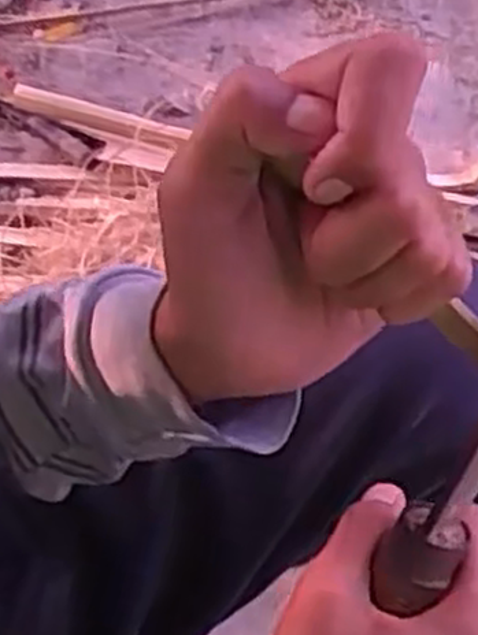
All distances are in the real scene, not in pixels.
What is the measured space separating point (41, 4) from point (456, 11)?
0.563 meters

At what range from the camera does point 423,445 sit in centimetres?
50.1

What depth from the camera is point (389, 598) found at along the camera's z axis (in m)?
0.361

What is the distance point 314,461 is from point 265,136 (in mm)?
270

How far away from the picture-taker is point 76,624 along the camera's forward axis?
0.522 metres

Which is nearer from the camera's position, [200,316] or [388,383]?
[200,316]

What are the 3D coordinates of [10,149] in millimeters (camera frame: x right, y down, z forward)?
(-277, -203, 1225)

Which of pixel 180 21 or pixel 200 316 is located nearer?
pixel 200 316

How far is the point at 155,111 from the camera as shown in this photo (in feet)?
4.129

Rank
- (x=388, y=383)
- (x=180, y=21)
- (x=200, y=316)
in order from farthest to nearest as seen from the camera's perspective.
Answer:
(x=180, y=21) → (x=388, y=383) → (x=200, y=316)

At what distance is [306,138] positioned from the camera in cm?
26.9

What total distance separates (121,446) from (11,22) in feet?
3.538

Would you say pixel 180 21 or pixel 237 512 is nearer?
pixel 237 512

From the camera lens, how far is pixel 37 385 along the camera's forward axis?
387 mm

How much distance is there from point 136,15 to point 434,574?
1.125 m

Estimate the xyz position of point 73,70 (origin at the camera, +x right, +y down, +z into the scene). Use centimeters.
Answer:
(-21.4, -32.0, 130.8)

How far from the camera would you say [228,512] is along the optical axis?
0.523 meters

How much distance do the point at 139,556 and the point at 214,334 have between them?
0.252 m

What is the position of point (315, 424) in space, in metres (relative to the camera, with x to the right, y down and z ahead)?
(0.038, 0.054, 0.502)

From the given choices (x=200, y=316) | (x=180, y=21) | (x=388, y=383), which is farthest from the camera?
(x=180, y=21)

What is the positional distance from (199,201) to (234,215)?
0.011m

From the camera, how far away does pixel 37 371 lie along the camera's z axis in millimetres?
384

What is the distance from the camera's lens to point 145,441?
0.382 metres
